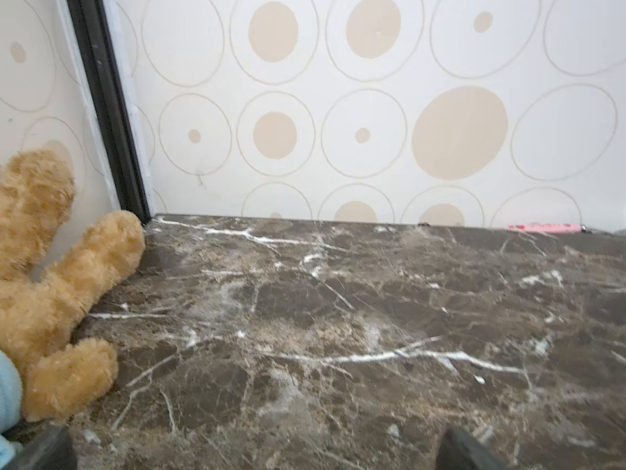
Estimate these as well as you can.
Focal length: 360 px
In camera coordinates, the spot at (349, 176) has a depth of 49.9cm.
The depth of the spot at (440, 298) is 37.1cm.
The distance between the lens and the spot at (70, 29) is 38.5cm.
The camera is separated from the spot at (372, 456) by 23.9cm.
